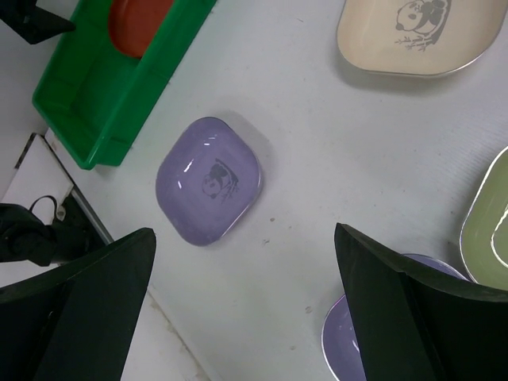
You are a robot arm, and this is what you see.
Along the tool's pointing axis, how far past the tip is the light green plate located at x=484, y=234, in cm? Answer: About 6 cm.
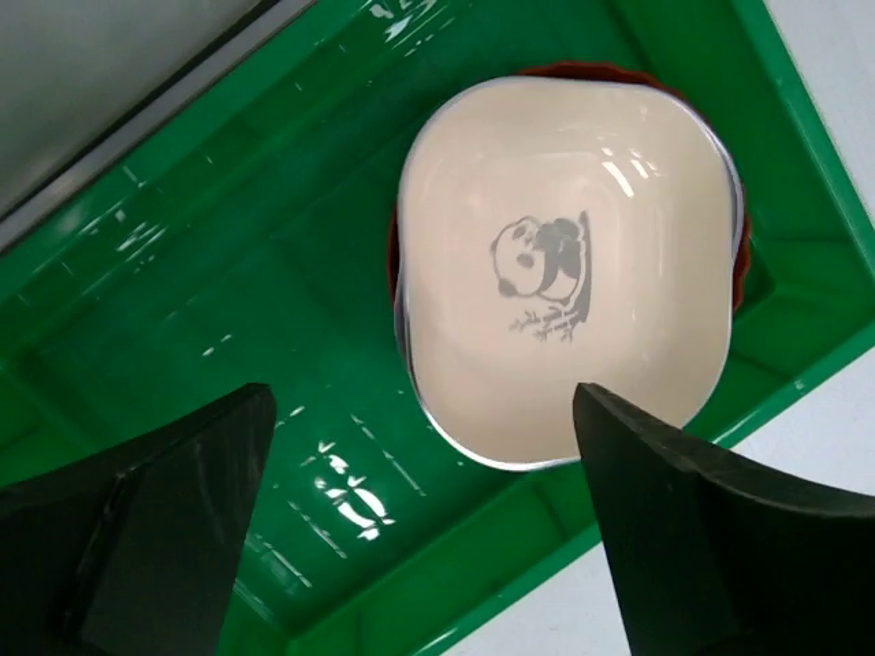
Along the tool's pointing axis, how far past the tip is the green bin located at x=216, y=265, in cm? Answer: About 11 cm.
